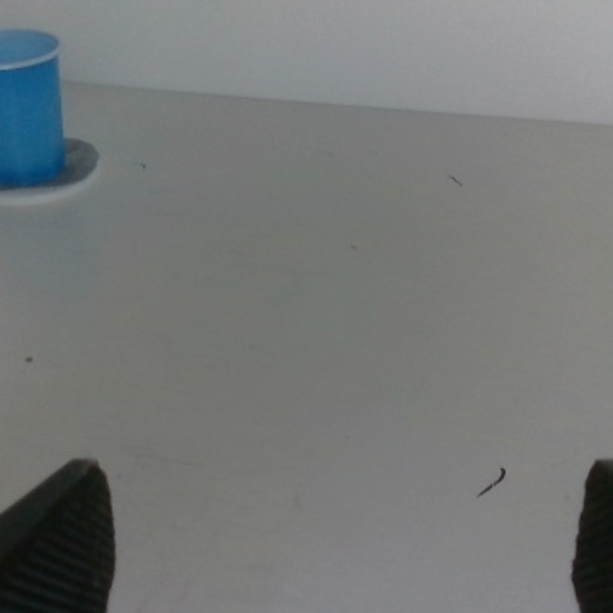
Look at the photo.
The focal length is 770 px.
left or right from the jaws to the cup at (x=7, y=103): Left.
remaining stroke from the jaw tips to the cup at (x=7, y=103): 360 millimeters.
